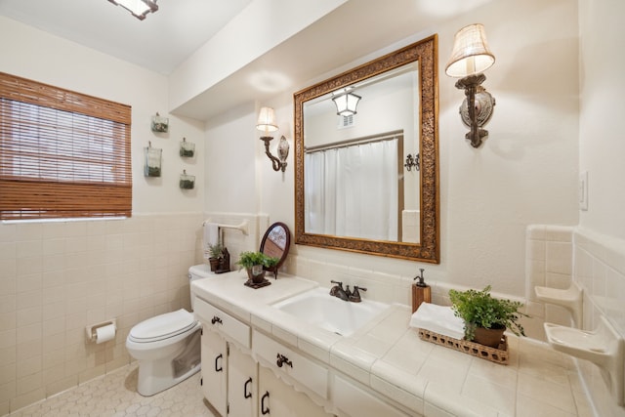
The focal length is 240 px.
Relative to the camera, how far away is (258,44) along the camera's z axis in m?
1.43

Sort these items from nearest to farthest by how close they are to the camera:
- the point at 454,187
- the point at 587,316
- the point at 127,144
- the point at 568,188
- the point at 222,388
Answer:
the point at 587,316 < the point at 568,188 < the point at 454,187 < the point at 222,388 < the point at 127,144

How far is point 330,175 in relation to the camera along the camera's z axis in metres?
1.58

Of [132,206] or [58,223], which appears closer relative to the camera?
[58,223]

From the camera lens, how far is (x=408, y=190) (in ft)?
4.12

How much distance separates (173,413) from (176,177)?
1.85 m

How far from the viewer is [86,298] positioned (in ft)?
6.07

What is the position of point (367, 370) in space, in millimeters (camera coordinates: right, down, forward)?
(170, 501, 749)

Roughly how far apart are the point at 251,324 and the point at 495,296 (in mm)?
1096

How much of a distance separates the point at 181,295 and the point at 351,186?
2012mm

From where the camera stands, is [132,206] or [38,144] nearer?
[38,144]

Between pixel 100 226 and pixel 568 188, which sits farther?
pixel 100 226

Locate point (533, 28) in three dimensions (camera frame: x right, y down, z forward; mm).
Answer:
(859, -698, 941)

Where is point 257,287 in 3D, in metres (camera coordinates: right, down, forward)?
(-0.34, 0.49, 1.50)

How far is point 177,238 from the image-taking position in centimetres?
235

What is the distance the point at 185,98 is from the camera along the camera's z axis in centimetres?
207

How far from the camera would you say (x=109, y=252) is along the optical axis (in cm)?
197

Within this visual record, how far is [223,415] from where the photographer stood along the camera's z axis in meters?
1.42

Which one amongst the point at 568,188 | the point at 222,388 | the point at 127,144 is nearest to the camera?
the point at 568,188

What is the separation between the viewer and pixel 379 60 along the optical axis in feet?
4.36

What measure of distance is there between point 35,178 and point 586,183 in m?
2.92

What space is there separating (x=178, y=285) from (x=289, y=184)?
1556 mm

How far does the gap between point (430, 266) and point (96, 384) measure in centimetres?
252
